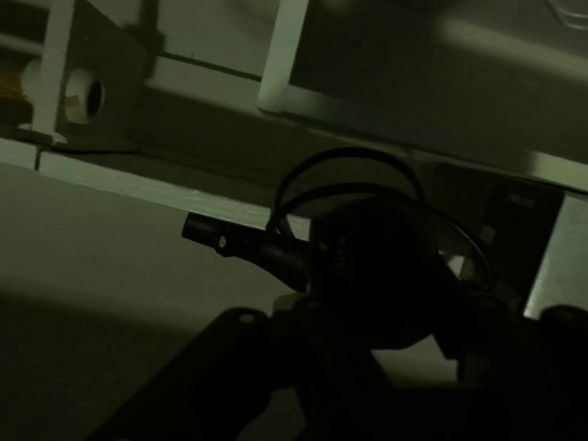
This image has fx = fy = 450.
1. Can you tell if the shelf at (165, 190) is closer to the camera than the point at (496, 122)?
yes
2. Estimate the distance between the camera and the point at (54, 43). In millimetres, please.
358 mm
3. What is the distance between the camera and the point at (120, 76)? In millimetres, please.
497 mm
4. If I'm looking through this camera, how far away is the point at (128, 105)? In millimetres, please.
548 mm
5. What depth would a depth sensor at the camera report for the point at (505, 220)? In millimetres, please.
335 mm
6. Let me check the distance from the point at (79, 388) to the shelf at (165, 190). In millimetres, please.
473 mm
